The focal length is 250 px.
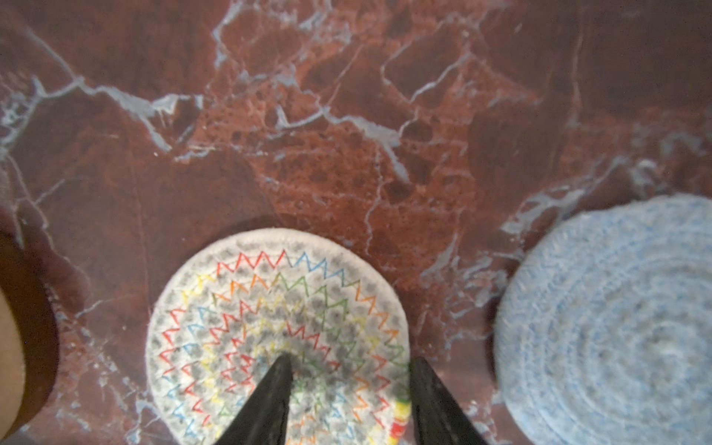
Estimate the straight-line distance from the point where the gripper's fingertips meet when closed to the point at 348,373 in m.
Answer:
0.004

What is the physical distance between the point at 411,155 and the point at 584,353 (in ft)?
0.30

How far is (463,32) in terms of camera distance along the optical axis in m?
0.08

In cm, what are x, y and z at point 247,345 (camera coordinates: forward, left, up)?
(9.6, 3.8, -4.3)

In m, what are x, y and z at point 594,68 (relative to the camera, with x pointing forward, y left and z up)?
(0.083, -0.082, 0.048)

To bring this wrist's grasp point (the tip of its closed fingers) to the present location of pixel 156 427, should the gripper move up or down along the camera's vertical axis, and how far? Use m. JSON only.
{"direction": "down", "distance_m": 0.034}

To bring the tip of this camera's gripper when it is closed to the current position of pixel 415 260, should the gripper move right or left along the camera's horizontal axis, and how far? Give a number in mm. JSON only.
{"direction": "right", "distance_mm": 27}

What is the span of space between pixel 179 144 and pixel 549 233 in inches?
5.46

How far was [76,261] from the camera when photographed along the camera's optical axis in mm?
100

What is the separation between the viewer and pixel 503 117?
3.39 inches

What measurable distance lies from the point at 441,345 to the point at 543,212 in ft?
0.20

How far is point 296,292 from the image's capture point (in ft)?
0.30

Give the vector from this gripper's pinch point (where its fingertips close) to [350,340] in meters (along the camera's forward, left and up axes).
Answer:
(-0.001, -0.002, 0.010)

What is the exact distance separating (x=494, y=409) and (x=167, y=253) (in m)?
0.14

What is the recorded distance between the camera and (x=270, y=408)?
0.227 ft

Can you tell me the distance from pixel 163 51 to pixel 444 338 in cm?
14.3

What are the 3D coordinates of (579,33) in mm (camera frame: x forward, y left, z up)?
(82, -76, 58)

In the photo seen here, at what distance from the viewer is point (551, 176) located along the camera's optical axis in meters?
0.09

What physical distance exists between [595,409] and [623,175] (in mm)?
82

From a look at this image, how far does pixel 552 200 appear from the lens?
0.09 meters

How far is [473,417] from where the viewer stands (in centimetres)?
10.3

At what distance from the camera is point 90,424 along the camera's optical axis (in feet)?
0.37
